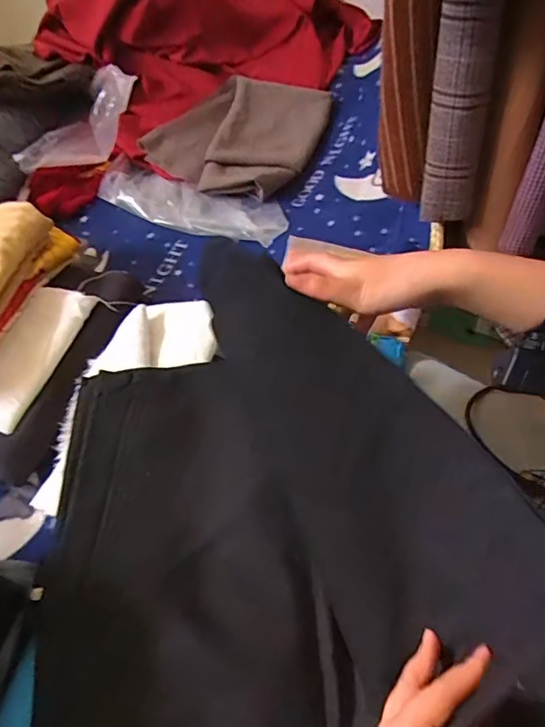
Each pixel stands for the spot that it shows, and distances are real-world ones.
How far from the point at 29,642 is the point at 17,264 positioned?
41.8 centimetres

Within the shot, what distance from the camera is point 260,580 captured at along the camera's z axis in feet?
1.40

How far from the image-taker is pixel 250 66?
0.97 m

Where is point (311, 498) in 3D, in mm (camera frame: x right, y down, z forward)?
(31, 110, 408)

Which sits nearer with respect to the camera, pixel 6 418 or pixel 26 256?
pixel 6 418

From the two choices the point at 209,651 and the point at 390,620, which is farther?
the point at 209,651

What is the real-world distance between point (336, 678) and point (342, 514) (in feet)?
0.43

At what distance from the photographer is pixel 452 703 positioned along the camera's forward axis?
11.68 inches

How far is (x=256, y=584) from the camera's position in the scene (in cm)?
42.7

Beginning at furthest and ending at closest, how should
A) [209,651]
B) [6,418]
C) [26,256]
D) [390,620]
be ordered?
[26,256], [6,418], [209,651], [390,620]

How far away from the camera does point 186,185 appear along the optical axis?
80.3cm

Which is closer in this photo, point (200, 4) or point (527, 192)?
point (527, 192)

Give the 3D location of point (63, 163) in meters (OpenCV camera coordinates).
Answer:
(-0.338, -0.324, 0.811)

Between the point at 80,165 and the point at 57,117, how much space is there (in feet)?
0.42

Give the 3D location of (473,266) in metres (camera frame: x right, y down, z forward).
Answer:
(0.141, -0.068, 0.352)

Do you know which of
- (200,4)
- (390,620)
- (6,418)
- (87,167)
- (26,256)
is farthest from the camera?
(200,4)

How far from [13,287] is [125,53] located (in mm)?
540

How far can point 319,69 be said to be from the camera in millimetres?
915

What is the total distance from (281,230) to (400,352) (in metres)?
0.27

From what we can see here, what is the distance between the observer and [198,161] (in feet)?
2.61

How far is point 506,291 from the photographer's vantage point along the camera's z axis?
35.1 centimetres

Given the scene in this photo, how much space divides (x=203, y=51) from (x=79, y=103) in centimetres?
24.2

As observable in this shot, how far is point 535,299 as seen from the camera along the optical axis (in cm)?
34.9
